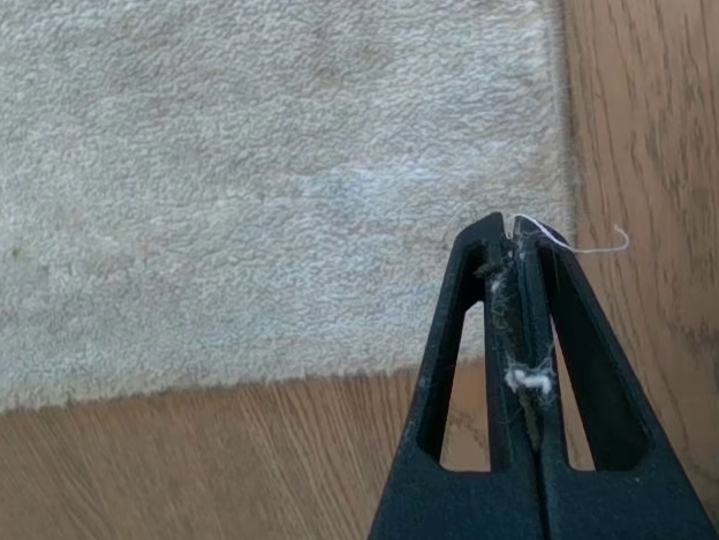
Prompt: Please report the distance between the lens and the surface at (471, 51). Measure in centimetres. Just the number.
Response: 40.1

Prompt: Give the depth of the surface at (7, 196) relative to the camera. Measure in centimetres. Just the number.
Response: 47.9

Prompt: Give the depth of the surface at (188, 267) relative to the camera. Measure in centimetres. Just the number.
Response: 47.8

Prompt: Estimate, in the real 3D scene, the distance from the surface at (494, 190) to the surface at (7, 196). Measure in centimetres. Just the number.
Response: 29.3

